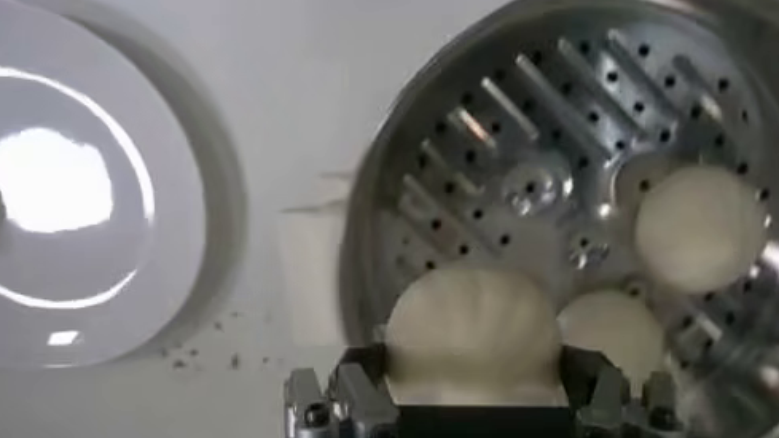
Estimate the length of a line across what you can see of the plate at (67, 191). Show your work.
True size ≈ 30.9 cm
Edges: (68, 19), (68, 365)
Size in pixels = 365 - 19 = 346 px
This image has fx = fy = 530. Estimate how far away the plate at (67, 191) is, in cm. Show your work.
Depth = focal length * true size / size in pixels = 530 * 30.9 / 346 = 47.3 cm
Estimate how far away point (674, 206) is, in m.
0.308
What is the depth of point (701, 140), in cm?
32.9
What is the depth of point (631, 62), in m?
0.314
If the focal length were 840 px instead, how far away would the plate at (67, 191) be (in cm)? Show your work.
Depth = focal length * true size / size in pixels = 840 * 30.9 / 346 = 75.0 cm
